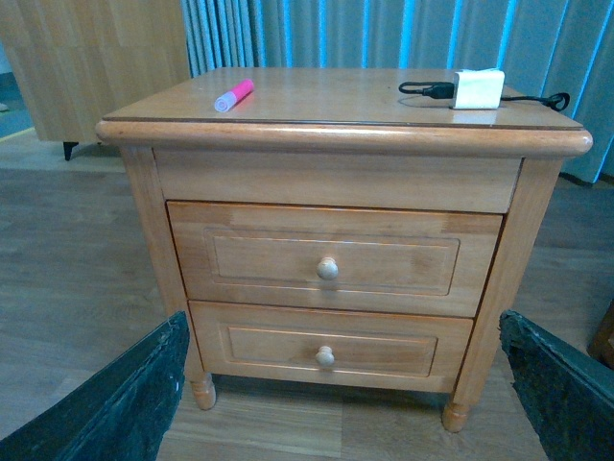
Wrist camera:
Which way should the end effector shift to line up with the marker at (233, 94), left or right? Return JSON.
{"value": "left"}
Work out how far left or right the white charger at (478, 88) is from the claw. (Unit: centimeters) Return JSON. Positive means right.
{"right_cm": 17.1}
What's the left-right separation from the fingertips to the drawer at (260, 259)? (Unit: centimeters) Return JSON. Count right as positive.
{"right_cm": -6.7}
